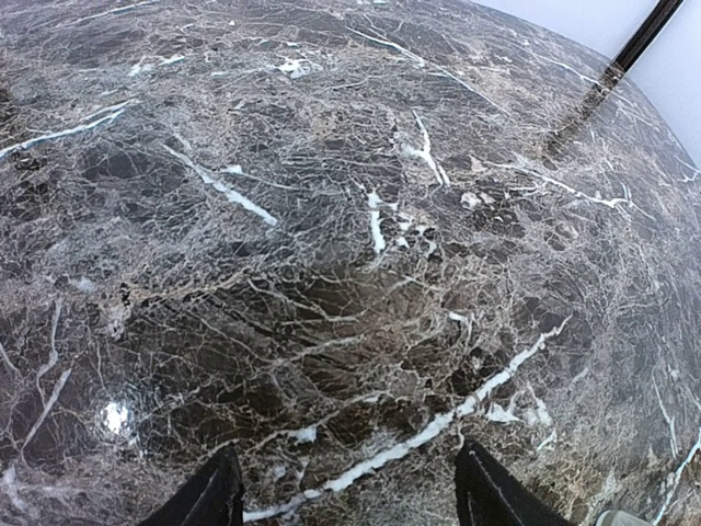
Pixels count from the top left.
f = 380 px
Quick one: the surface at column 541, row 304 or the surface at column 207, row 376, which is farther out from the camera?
the surface at column 541, row 304
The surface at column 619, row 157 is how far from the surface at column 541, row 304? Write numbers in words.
twenty-seven centimetres
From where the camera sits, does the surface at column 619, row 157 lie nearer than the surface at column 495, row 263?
no
